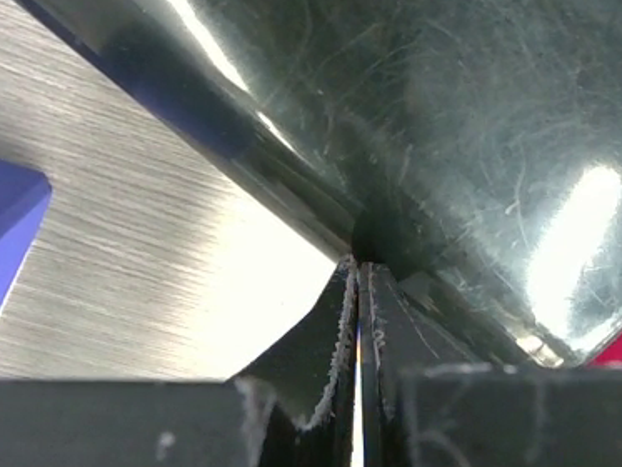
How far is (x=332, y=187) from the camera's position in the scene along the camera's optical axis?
5.65 inches

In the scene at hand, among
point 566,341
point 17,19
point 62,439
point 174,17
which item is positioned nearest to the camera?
point 62,439

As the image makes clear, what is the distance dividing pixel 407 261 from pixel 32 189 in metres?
0.22

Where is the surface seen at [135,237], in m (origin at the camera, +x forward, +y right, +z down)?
(0.336, -0.086, 0.002)

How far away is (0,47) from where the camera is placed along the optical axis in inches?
11.84

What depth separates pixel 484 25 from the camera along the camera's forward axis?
0.425 ft

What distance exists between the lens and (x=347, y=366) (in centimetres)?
9.2

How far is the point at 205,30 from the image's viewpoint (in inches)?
5.05

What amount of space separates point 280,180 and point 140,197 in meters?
0.20

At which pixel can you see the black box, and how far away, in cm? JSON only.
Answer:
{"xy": [511, 35], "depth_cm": 13.0}

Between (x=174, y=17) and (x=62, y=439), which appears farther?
(x=174, y=17)

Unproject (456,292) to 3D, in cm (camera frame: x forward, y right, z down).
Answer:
(14.8, 3.3, 1.3)

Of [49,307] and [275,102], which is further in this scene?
[49,307]

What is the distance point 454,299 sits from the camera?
149 millimetres

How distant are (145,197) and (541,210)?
0.752ft

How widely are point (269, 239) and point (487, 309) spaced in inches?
7.84

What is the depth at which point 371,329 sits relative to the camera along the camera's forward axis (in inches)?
4.11

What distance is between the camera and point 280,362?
91 millimetres
